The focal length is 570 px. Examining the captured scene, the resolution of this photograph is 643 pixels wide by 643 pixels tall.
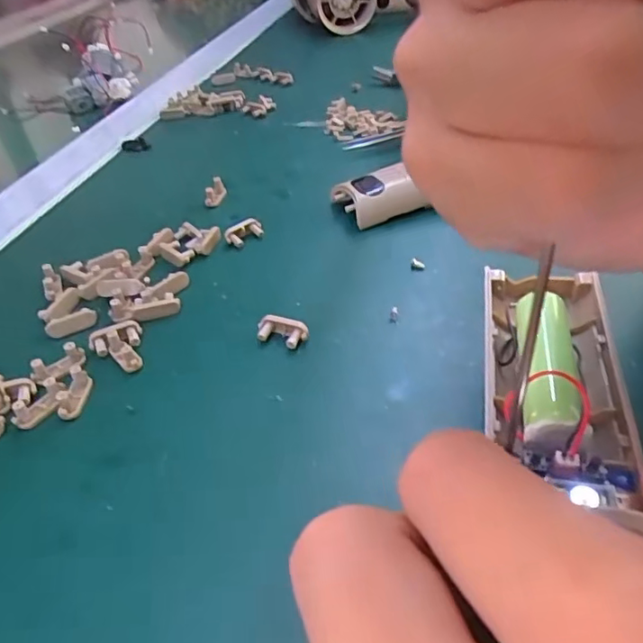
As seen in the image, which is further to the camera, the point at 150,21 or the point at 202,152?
the point at 150,21

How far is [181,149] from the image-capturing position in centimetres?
36.5

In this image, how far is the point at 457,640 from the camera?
0.213 feet

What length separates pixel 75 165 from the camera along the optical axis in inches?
14.16

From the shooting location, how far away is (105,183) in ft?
1.11

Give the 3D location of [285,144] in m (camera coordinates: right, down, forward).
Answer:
(-0.023, -0.113, 0.360)

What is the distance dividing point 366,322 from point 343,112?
21.0 cm

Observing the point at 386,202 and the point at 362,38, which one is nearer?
the point at 386,202

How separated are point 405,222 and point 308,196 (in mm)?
60

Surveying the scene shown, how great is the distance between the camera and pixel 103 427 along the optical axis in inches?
7.41

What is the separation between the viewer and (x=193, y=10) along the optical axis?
849 millimetres

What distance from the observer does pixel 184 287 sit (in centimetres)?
24.4

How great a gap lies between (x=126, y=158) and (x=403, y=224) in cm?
19.4

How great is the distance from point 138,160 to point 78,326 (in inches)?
6.60

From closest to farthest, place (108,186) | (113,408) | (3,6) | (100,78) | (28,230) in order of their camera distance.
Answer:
1. (113,408)
2. (28,230)
3. (108,186)
4. (100,78)
5. (3,6)

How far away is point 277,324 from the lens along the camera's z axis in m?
0.21

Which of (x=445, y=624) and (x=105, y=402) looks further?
(x=105, y=402)

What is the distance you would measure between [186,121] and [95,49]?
0.13m

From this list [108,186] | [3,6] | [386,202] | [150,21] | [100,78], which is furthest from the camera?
[3,6]

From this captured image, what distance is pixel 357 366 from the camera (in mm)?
203

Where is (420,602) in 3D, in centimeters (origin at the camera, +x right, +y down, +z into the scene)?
(1.2, 3.5, 7.1)

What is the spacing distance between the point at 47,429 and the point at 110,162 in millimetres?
219

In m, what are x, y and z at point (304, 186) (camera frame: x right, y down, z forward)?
(-0.009, -0.074, 0.310)
